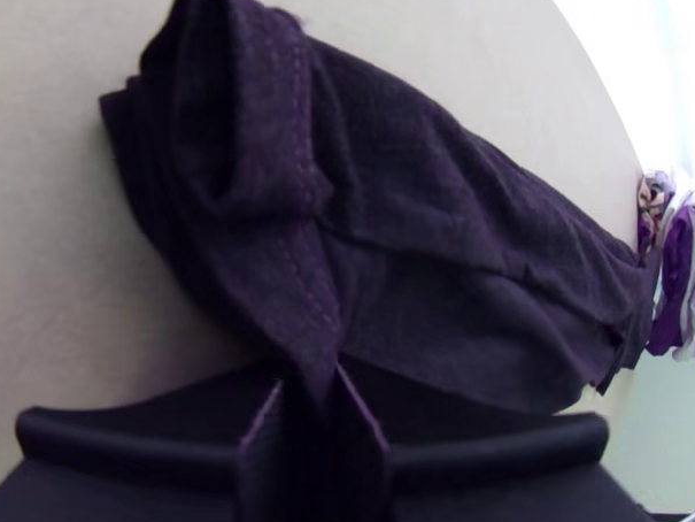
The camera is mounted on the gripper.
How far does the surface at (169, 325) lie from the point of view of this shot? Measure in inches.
About 3.6 inches from the camera.
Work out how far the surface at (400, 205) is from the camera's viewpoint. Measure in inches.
5.2 inches from the camera.
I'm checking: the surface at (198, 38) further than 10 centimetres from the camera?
No.
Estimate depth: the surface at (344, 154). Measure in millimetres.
Close to 117 millimetres.
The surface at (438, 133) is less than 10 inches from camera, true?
Yes.
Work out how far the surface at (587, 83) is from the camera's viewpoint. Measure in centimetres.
32.9 centimetres or so.
